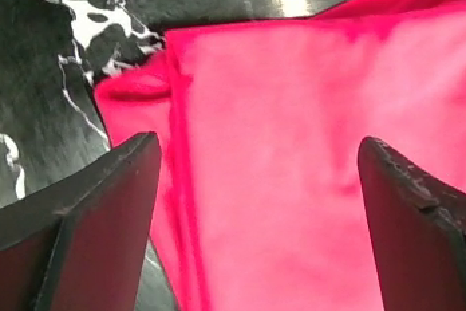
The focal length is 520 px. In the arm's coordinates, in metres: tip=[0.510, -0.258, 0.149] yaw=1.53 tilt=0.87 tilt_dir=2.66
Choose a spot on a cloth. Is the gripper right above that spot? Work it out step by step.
Cloth: pixel (261, 109)
Spot straight below the gripper: (153, 101)
Offset right in the image ≈ 0.053 m
Offset up in the image ≈ -0.006 m
Image right, in the arm's axes = (cos(yaw), sin(yaw)) = (cos(1.53), sin(1.53)) = (0.041, 0.999)
Image up, in the arm's axes = (-sin(yaw), cos(yaw)) = (-0.999, 0.041)
Move = offset right × image right + offset up × image up = 0.053 × (0.041, 0.999) + (-0.006) × (-0.999, 0.041) = (0.008, 0.053) m
Goal = tip + move = (0.510, -0.258) + (0.008, 0.053) = (0.518, -0.205) m
Length of the move = √(0.008² + 0.053²) = 0.054 m
Lined up (within 0.02 m)? 0.054 ≥ 0.02, so no
